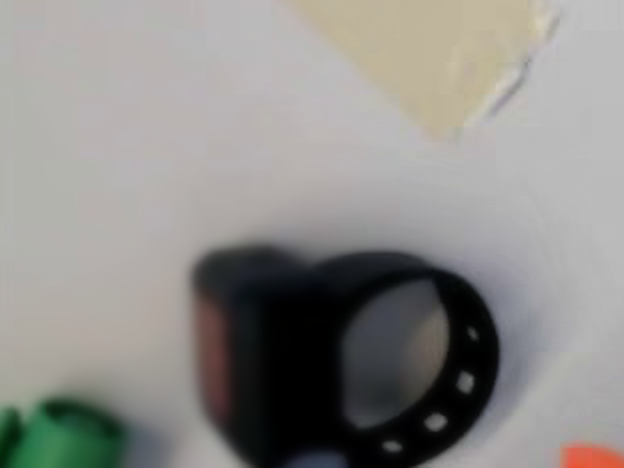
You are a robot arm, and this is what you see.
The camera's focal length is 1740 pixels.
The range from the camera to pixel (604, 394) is 24 centimetres.
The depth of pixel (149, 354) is 23 centimetres.
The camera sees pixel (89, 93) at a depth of 23 centimetres.
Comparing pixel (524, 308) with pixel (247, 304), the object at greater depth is pixel (524, 308).
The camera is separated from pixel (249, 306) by 21 centimetres.
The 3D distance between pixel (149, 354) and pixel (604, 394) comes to 6 centimetres.
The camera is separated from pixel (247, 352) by 21 centimetres.
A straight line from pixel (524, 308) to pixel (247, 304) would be 5 centimetres long.
